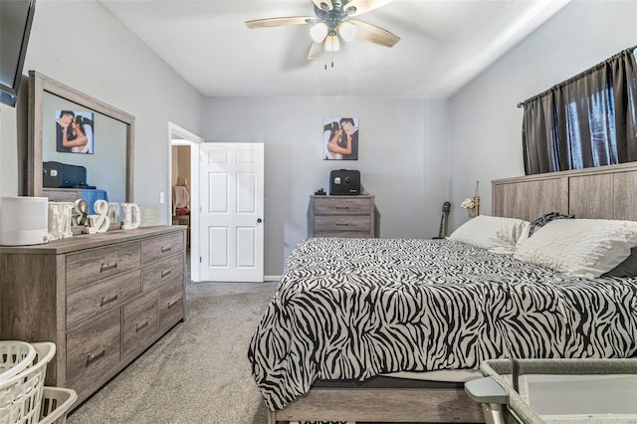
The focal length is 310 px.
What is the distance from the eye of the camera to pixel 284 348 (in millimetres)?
1269

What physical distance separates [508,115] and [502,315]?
247 centimetres

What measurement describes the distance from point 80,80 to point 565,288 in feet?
10.1

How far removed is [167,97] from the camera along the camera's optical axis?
3.30m

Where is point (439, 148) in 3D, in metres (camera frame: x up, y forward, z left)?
(0.90, 4.34, -1.72)

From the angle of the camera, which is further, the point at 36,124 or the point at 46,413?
the point at 36,124

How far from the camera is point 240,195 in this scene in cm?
420

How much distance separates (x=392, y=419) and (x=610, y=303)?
1.03 metres

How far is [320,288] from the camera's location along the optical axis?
1.32 metres

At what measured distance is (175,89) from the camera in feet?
11.4

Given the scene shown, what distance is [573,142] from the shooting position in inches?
84.7

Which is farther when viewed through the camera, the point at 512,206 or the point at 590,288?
the point at 512,206

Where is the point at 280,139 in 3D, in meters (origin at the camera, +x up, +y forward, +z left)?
(1.03, 4.36, 0.55)

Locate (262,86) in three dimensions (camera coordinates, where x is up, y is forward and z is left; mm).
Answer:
(1605, 3904, 717)

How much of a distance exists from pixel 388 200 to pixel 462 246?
191 centimetres

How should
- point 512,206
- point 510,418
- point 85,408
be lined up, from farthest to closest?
point 512,206 → point 85,408 → point 510,418

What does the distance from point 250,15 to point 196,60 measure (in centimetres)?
107

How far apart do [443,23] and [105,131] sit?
2.81 metres

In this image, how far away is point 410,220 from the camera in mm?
4414

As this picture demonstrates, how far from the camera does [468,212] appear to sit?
384 cm

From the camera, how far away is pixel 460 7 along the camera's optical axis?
7.52 feet

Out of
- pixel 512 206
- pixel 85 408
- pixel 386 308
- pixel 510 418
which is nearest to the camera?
pixel 510 418
